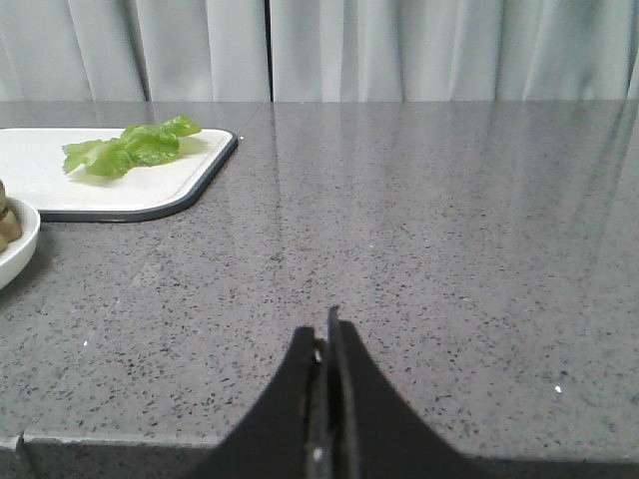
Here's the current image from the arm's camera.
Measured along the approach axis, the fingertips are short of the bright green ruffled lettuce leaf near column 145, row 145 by 0.38m.
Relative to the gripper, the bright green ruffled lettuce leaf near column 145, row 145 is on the left.
